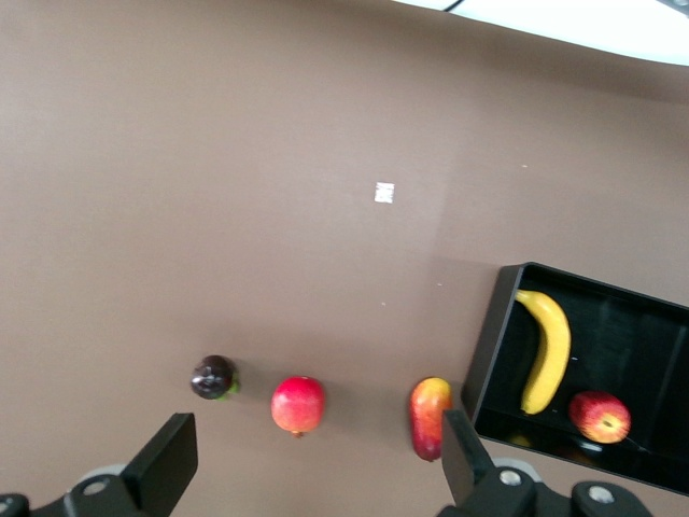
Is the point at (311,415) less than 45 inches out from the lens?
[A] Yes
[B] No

[A]

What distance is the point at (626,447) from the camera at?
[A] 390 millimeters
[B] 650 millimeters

[B]

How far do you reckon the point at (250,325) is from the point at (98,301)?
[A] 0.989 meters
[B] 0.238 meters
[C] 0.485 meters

[B]

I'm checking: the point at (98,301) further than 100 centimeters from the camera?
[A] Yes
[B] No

[B]

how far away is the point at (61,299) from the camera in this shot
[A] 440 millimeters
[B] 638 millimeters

[B]

